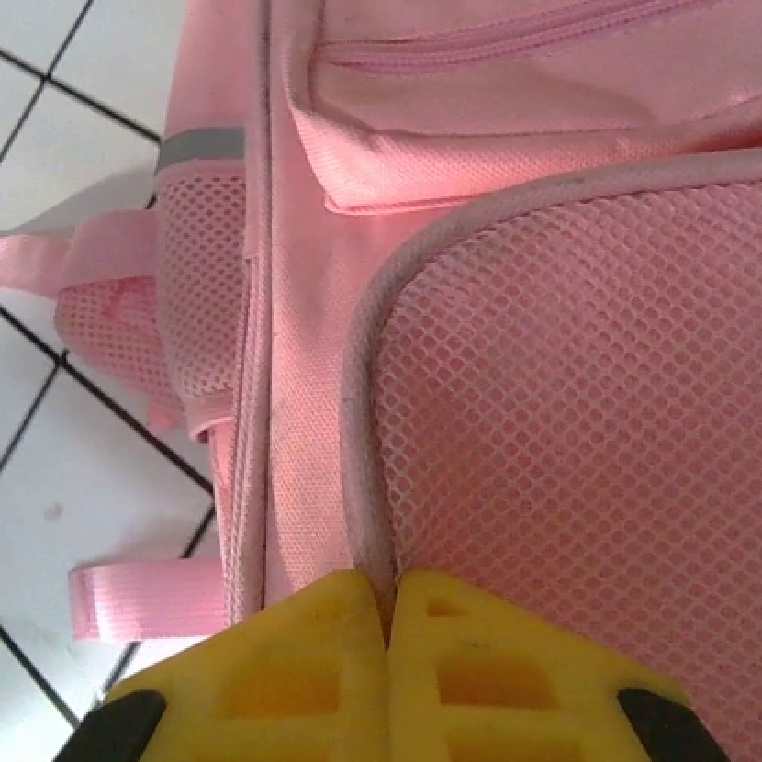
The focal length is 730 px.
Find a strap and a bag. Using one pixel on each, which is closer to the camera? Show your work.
Strap: at (134, 599), depth ≈ 25.4 cm
Bag: at (636, 393), depth ≈ 10.5 cm
Comparison: 10.5 < 25.4
Closer: bag
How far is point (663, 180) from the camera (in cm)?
10.7
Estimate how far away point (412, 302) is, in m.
0.10
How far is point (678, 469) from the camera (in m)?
0.10
